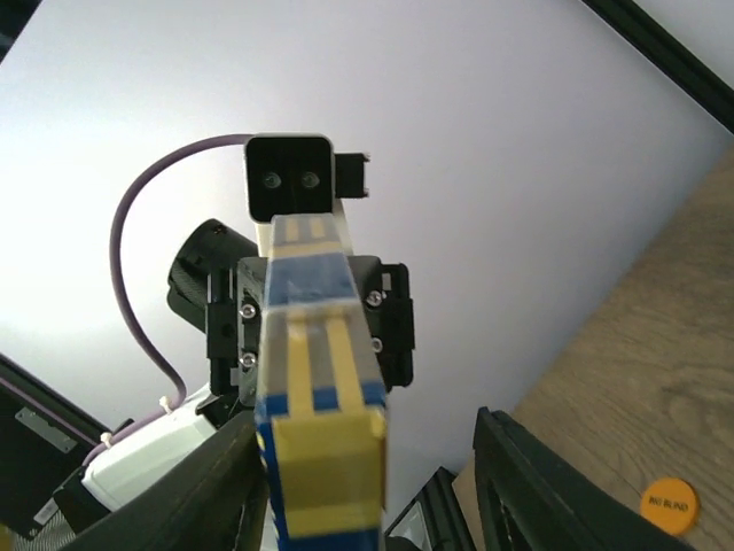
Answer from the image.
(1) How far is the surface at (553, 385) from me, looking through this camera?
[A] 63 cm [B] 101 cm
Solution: A
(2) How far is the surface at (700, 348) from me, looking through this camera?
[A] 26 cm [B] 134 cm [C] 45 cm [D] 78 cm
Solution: C
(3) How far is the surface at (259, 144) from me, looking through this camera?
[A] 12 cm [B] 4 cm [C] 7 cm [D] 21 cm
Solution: D
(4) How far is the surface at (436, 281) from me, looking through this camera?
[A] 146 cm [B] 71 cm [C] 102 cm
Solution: B
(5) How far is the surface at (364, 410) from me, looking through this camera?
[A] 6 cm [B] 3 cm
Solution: A
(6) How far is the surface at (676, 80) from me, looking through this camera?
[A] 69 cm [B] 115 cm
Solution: A
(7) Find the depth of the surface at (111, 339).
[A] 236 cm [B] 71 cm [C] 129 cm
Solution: B
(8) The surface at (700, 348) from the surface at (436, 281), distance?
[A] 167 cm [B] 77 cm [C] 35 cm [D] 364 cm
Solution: C
